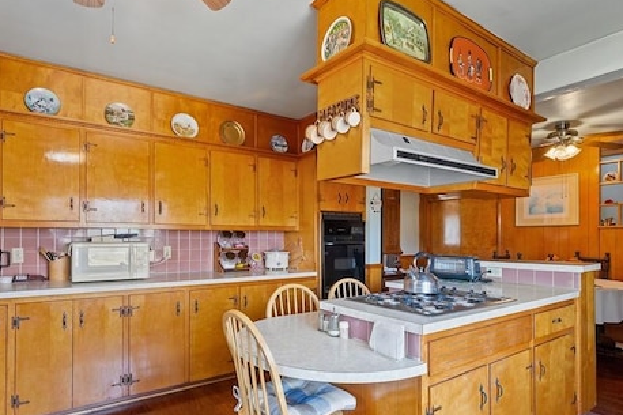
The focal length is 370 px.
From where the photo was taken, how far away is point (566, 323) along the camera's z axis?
7.89 ft

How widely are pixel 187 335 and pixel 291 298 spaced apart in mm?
1066

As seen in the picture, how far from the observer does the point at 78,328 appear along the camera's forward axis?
2471 millimetres

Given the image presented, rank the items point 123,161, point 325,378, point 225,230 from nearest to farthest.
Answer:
point 325,378, point 123,161, point 225,230

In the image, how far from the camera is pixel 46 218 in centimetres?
267

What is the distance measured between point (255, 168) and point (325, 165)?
1755 millimetres

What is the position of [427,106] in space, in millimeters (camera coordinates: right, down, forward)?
(682, -586, 2314)

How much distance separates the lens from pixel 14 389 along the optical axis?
2215 mm

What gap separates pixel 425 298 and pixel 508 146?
1592 millimetres

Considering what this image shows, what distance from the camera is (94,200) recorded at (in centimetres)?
289

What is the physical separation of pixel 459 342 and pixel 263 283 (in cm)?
207

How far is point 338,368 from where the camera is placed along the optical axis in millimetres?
1346

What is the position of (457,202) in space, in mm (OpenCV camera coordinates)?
(2350, -62, 6228)

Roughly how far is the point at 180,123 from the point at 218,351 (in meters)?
2.05

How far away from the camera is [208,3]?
1729 millimetres

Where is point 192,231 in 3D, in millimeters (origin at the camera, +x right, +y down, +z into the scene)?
(-1198, 254, 3674)

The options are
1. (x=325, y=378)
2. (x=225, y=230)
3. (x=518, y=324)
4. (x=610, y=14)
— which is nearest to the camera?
(x=325, y=378)

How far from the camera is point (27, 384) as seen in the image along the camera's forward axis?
7.42ft

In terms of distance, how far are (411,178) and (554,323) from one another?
4.06 ft

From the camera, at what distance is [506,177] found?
2.96m

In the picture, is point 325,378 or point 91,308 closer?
point 325,378

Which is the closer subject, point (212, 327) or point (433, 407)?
point (433, 407)

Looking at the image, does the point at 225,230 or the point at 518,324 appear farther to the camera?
the point at 225,230
